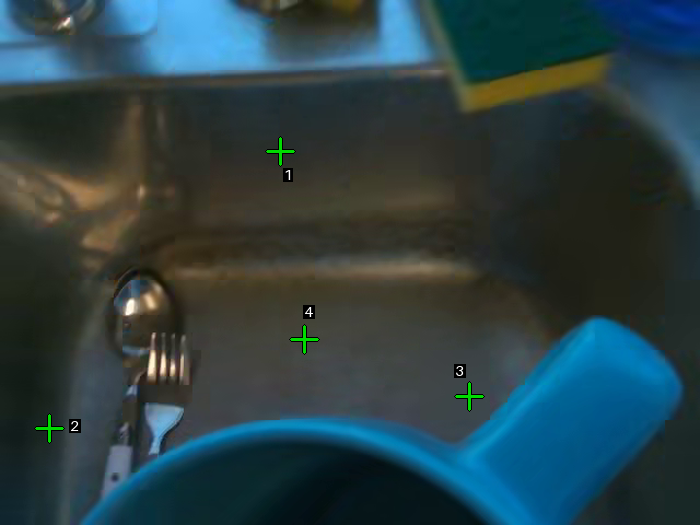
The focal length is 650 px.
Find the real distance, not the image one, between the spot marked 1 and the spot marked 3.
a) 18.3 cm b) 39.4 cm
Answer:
a
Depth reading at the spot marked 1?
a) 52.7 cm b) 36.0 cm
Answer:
b
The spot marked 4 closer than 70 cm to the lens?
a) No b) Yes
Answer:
b
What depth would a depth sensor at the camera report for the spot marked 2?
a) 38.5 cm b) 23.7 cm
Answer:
a
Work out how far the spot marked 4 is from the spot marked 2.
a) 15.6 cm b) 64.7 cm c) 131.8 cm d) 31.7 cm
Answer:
a
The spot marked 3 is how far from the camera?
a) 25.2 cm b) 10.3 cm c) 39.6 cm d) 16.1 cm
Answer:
c
